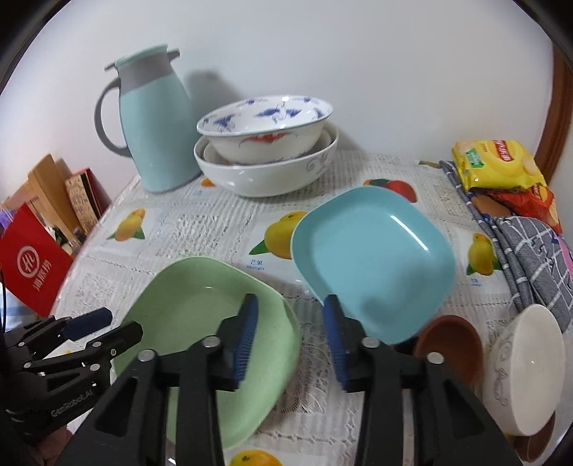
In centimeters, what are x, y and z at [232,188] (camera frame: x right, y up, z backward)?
(-6.7, 6.4, -24.2)

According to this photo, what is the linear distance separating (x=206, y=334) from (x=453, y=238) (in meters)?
0.286

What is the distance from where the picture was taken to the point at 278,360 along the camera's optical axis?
0.471 ft

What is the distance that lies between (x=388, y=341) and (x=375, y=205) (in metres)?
0.140

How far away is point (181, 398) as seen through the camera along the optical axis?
47 mm

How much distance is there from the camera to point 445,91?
0.826ft

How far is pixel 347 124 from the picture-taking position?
0.344 metres

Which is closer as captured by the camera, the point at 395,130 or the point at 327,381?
the point at 327,381

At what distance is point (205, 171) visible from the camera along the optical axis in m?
0.235

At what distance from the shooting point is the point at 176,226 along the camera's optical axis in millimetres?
256

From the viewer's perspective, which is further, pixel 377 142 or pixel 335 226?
pixel 377 142

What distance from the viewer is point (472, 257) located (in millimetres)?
202

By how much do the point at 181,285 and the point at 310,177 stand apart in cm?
17.8

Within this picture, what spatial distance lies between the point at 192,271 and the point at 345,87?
14.03 inches

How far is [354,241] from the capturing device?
0.685 feet

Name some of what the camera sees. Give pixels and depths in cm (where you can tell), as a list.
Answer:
- brown bowl (452, 348): 13.1 cm
- green square plate (186, 317): 17.3 cm
- grey cloth (530, 258)
- white bowl (526, 366)
- blue square plate (371, 260): 19.7 cm
- teal jug (153, 125): 23.5 cm

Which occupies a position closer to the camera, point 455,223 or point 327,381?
point 327,381

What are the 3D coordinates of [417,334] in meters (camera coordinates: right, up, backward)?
(0.098, -0.070, -0.140)
